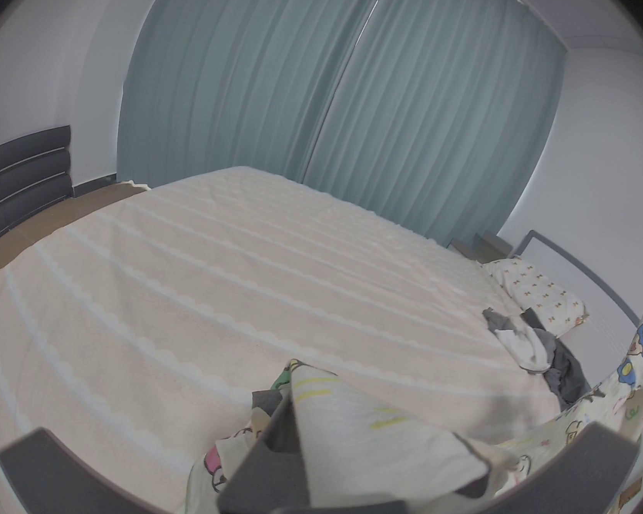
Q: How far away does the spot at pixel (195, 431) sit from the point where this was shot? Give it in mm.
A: 110 mm
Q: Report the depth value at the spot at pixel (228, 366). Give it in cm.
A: 17.3 cm
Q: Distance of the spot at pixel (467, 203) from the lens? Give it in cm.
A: 135.1 cm
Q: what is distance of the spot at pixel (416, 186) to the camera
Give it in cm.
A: 126.1 cm
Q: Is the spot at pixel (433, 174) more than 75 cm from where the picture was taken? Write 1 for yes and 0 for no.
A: 1
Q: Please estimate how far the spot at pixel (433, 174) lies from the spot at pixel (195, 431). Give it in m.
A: 1.578 m
